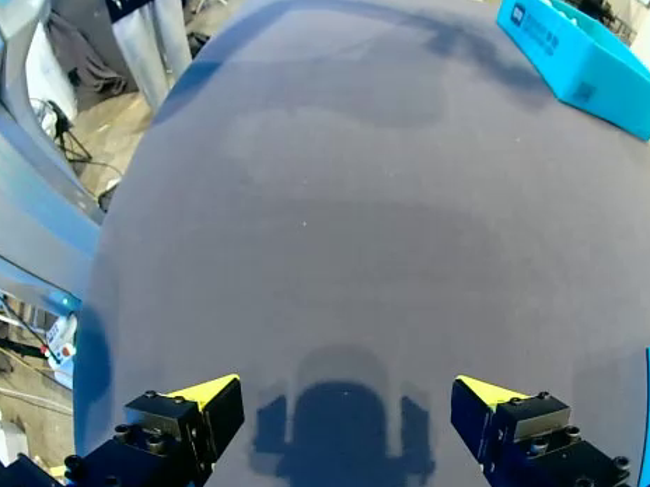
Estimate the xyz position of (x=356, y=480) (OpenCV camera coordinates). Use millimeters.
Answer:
(20, 171, 162)

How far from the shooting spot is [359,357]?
0.670 ft

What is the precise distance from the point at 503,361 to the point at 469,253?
0.097 m

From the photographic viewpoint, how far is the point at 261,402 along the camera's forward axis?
19.4 centimetres

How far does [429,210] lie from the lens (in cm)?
25.4

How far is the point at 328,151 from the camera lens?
29.2 centimetres

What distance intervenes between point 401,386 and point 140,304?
240mm

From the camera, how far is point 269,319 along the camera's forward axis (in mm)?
222

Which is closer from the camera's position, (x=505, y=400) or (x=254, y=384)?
(x=505, y=400)

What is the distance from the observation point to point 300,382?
7.84 inches

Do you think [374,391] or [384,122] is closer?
[374,391]

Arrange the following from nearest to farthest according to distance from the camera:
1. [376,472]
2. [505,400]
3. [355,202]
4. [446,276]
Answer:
[505,400]
[376,472]
[446,276]
[355,202]

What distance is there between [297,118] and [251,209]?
12.9 cm

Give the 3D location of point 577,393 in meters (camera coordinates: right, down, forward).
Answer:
(0.227, 0.130, 0.165)

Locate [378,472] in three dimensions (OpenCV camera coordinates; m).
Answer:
(0.036, 0.165, 0.164)

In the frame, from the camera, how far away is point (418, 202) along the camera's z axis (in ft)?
0.850

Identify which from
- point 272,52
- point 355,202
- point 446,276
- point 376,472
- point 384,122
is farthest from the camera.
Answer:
point 272,52

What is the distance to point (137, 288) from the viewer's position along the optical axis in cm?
24.2

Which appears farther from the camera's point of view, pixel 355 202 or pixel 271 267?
pixel 355 202

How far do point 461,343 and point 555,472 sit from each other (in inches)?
7.05

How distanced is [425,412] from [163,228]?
0.290m

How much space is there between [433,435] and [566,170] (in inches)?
13.62

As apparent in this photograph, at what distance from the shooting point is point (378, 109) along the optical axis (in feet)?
1.046
